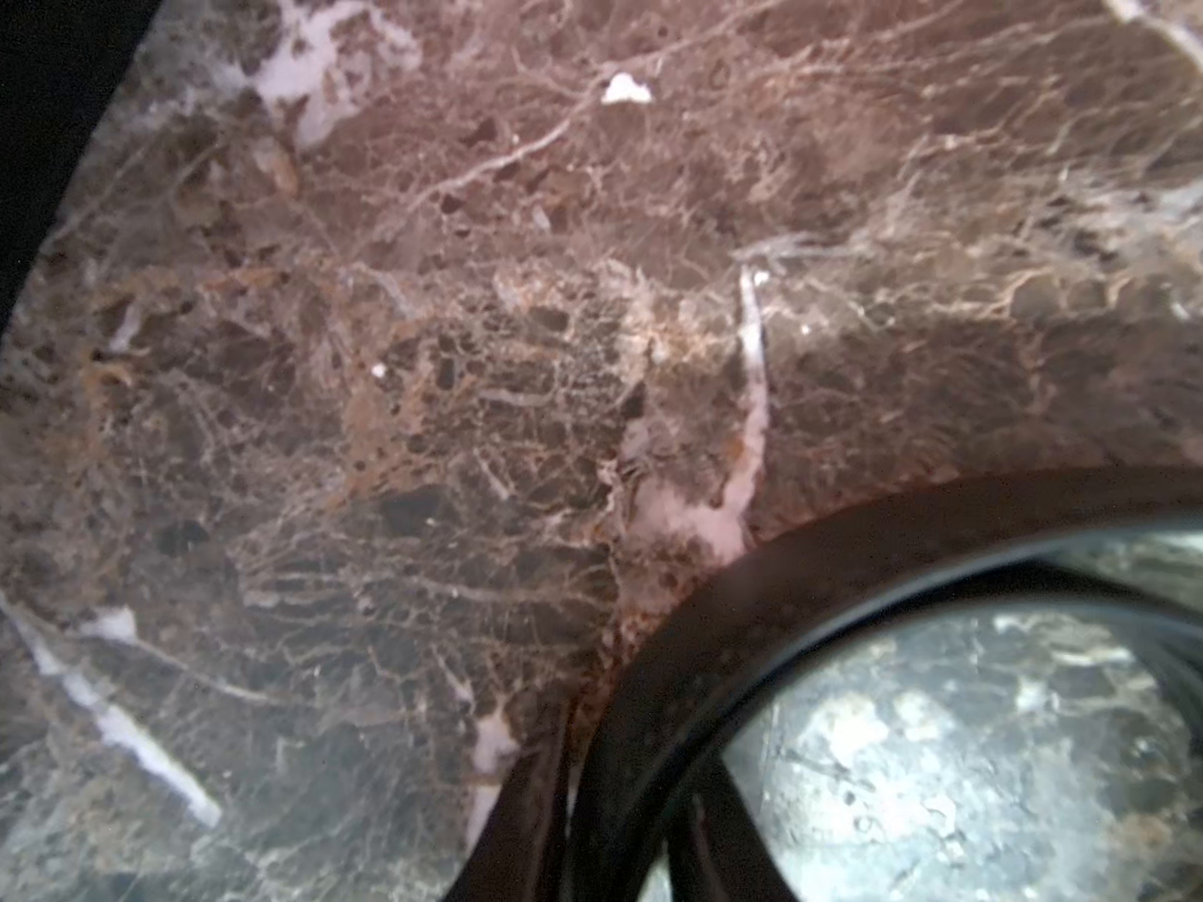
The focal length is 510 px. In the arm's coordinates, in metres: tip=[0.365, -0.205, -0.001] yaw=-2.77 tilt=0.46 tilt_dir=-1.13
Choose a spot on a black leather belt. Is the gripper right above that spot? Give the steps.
Black leather belt: pixel (659, 772)
Where the gripper would land: (615, 725)
Offset right in the picture: about 0.007 m
Offset up in the picture: about 0.009 m (as if seen from straight overhead; perspective puts the point's pixel below the landing spot)
Picture right, in the arm's axes = (cos(yaw), sin(yaw)) = (cos(-2.77), sin(-2.77)) = (-0.932, -0.363)
Picture up, in the arm's axes = (-sin(yaw), cos(yaw)) = (0.363, -0.932)
Move = offset right * picture right + offset up * picture up = 0.007 * (-0.932, -0.363) + 0.009 * (0.363, -0.932) = (-0.003, -0.011) m
Goal = tip + move = (0.365, -0.205) + (-0.003, -0.011) = (0.362, -0.216) m
Distance to move = sqrt((-0.003)^2 + (-0.011)^2) = 0.011 m
Lined up (within 0.02 m)? 0.011 < 0.02, so yes
